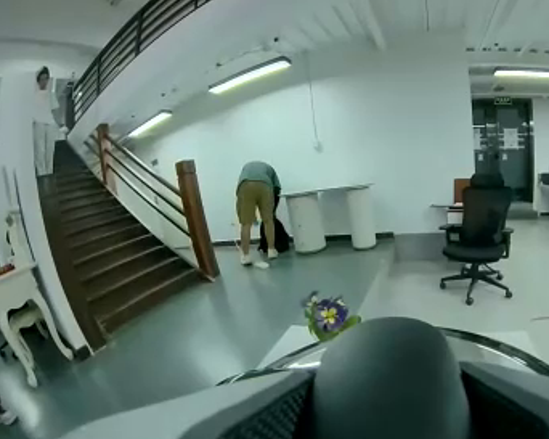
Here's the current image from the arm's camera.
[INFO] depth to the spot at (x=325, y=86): 10 ft
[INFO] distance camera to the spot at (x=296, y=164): 11 ft
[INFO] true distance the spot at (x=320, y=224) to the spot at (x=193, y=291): 5 ft
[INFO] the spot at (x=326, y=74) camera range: 10 ft
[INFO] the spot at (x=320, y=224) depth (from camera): 10 ft
